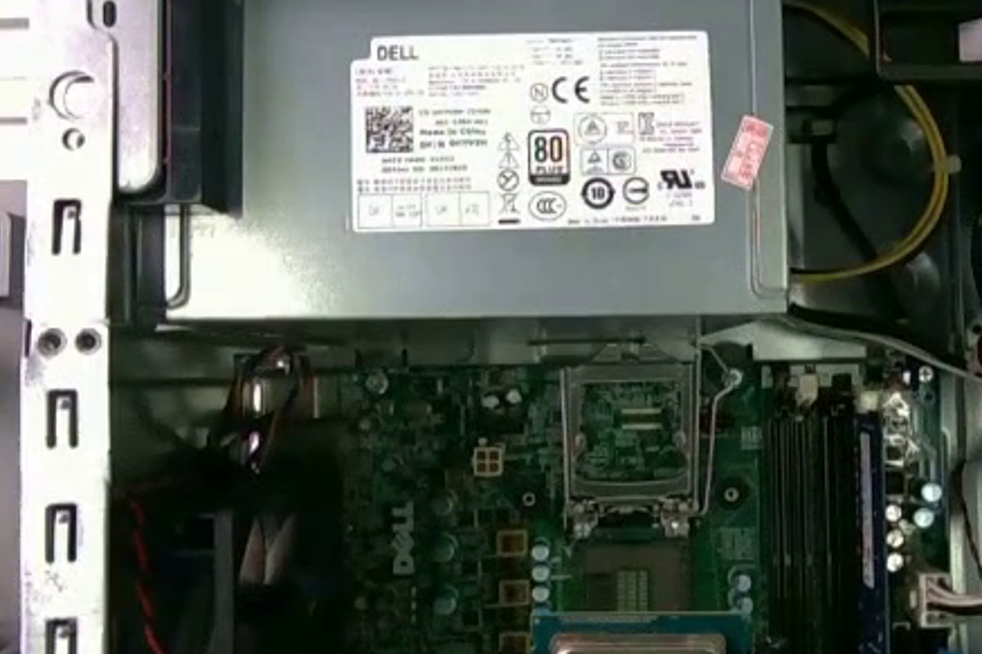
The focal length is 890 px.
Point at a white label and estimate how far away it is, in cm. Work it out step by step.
Location: (571, 126)
Opposite edges: (352, 135), (711, 128)
Apparent size = √((711 - 352)² + (135 - 128)²) = 359 px
Physical size ≈ 7.8 cm
Depth = focal length · physical size / apparent size = 890 · 7.8 / 359 = 19.3 cm
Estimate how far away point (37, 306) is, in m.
0.173
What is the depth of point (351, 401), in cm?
33.0
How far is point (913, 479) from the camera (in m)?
0.330
